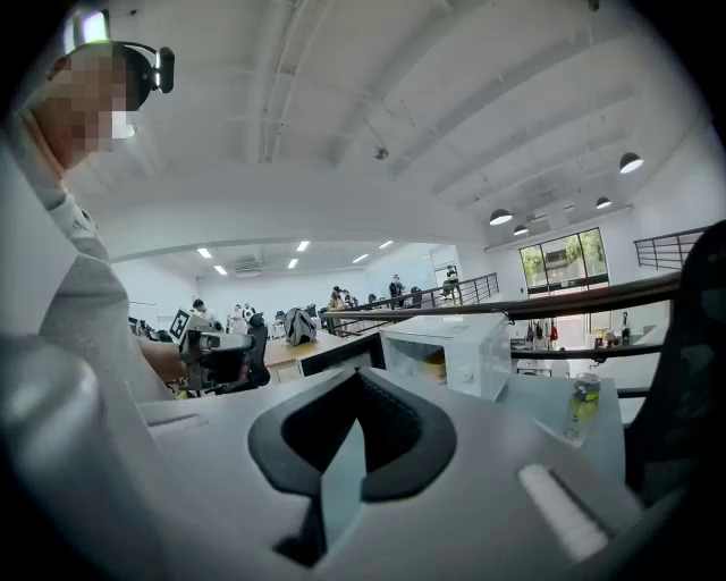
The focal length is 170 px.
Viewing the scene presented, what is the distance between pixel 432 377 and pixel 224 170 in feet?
11.326

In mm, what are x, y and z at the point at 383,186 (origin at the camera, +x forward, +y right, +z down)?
(3386, 528, -2142)

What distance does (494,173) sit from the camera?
3.000 m

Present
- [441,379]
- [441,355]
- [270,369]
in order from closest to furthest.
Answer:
[441,379], [441,355], [270,369]

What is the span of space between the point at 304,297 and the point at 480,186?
6.087 metres

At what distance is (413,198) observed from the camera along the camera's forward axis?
12.448 ft

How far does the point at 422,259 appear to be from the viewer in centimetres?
567.3

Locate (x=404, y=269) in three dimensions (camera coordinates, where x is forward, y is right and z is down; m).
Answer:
(5.735, 1.532, -0.565)

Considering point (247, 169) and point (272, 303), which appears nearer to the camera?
point (247, 169)

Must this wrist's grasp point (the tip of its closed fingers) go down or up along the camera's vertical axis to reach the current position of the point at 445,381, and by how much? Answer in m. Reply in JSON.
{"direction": "down", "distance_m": 0.302}

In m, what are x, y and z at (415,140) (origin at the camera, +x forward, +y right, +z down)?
(2.453, 1.008, -2.614)

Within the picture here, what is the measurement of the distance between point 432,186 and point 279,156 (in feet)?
12.043

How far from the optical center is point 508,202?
3946mm

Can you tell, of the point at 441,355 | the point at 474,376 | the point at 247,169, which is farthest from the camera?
the point at 247,169

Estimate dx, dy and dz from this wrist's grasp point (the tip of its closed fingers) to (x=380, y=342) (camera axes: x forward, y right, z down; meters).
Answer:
(0.599, 0.096, 0.185)

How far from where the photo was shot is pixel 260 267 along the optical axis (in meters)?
5.001

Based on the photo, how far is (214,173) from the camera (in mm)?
1862

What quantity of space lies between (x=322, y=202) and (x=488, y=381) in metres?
3.047

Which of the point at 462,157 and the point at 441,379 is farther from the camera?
the point at 462,157

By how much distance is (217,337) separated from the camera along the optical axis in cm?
24.9

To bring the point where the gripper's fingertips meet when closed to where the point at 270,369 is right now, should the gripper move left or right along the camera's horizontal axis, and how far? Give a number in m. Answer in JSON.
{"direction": "left", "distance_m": 0.744}

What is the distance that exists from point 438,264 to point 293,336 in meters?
5.196

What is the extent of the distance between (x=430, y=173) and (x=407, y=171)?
0.576 meters

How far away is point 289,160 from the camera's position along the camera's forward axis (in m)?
2.445

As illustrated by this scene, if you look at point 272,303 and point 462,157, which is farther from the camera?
point 272,303

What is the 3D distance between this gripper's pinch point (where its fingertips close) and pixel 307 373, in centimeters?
50.9

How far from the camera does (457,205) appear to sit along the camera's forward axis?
4.524 meters
